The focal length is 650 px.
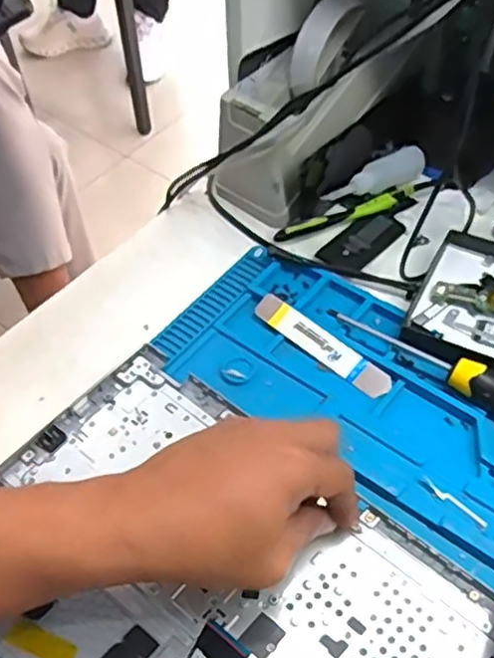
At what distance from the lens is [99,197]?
6.343ft

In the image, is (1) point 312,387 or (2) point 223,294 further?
(2) point 223,294

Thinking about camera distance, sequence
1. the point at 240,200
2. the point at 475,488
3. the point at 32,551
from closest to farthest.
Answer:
the point at 32,551 < the point at 475,488 < the point at 240,200

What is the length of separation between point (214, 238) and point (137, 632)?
0.338 meters

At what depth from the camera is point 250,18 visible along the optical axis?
1.865ft

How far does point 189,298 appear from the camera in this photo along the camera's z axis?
1.770 feet

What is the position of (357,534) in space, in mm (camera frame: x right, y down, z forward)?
(70, 130, 398)

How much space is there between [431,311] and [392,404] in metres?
0.084

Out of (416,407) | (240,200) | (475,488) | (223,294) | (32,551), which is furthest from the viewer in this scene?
(240,200)

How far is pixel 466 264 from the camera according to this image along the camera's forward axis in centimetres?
52.5

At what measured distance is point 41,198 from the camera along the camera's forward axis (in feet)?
3.056

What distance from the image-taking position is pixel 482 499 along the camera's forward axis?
0.405 meters

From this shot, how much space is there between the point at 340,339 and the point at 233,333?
8.1cm

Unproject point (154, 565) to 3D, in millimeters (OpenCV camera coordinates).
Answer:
(-46, 117, 306)

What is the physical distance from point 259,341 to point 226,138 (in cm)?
17.3

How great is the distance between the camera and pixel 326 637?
0.351 meters

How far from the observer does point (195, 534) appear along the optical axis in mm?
308

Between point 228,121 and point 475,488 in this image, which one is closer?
point 475,488

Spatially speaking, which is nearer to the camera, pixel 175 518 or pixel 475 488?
pixel 175 518

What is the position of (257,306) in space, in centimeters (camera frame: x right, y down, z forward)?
(0.8, -1.4, 51.9)

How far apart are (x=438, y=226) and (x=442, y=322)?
0.375ft

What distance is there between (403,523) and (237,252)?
27.2 centimetres

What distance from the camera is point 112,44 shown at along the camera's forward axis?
228.4 cm
